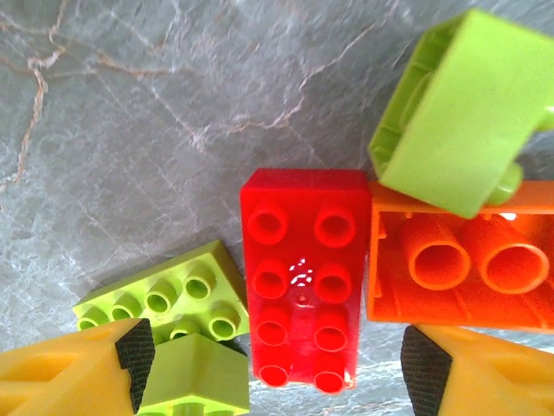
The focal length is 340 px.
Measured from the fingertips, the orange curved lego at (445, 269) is 47 mm away.
